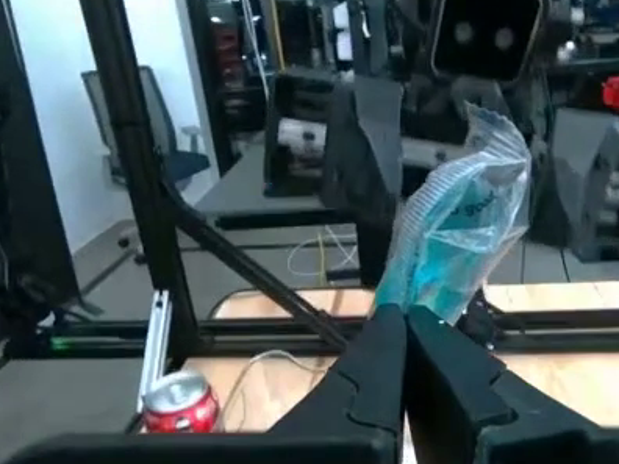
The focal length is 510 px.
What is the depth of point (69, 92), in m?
2.99
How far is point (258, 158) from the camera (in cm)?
144.9
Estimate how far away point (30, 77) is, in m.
2.72
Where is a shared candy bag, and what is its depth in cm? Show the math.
Pixel: (463, 239)
Endpoints: (414, 194), (503, 255)
Size in the image = sqrt((503 - 414)^2 + (255 - 194)^2) = 108 px
Physical size: about 2.9 cm
Distance from the camera = focal length * physical size / size in the image = 510 * 2.9 / 108 = 13.7 cm
